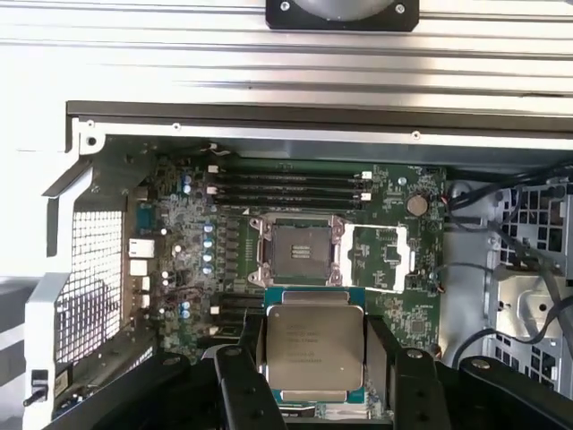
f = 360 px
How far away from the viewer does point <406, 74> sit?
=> 199 millimeters
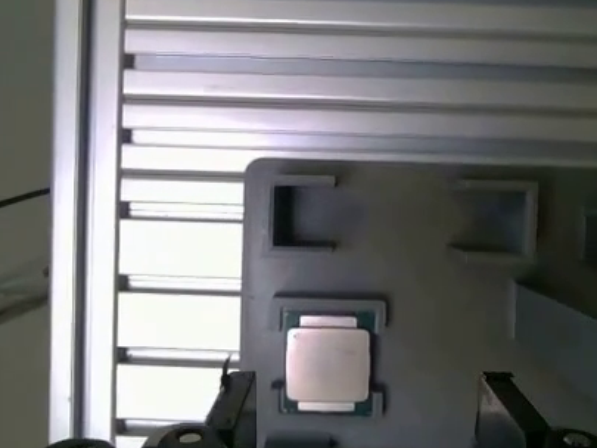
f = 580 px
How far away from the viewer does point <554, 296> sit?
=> 261 millimeters
